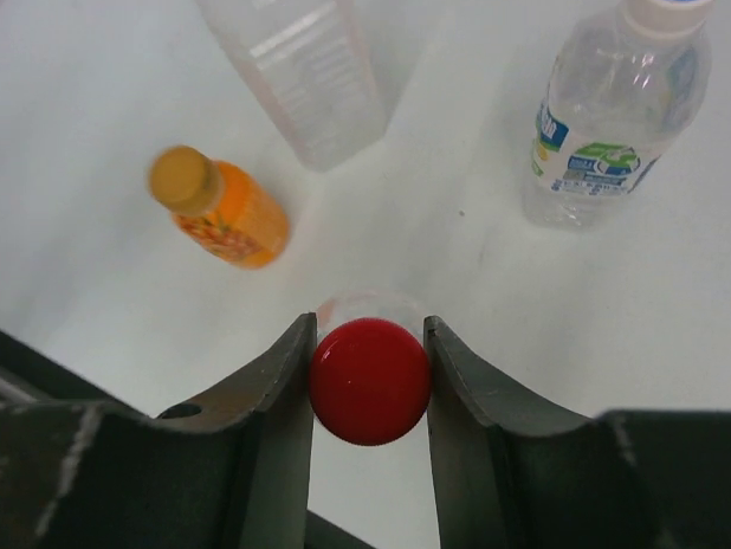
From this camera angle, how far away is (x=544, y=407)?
78 millimetres

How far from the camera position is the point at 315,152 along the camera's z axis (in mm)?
361

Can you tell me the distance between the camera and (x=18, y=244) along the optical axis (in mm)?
437

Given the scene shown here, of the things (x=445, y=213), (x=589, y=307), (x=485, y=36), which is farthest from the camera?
(x=485, y=36)

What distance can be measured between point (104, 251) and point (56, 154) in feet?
0.403

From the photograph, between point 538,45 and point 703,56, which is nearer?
point 703,56

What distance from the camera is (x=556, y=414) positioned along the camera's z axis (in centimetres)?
7.4

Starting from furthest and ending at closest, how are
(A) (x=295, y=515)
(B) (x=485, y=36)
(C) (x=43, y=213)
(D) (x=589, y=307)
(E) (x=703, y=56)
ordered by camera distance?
(C) (x=43, y=213), (B) (x=485, y=36), (D) (x=589, y=307), (E) (x=703, y=56), (A) (x=295, y=515)

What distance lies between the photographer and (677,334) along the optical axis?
12.35 inches

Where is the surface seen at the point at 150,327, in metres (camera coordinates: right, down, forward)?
(-0.181, 0.044, 0.393)

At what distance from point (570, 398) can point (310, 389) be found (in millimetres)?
262

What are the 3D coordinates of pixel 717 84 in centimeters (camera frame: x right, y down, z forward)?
(27.2, -14.7, 34.7)

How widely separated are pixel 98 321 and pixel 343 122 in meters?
0.271

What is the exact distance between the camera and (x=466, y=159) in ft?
1.223

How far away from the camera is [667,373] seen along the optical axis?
309 mm

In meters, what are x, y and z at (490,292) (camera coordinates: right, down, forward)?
(0.094, 0.014, 0.345)

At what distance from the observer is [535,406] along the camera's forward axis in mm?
78

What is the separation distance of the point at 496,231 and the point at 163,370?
0.953 ft

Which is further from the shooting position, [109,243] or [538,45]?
[109,243]

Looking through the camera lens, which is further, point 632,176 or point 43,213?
point 43,213

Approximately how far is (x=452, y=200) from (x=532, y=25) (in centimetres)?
17.2

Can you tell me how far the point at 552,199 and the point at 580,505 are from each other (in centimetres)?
28.0

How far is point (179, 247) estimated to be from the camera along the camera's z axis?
404 millimetres
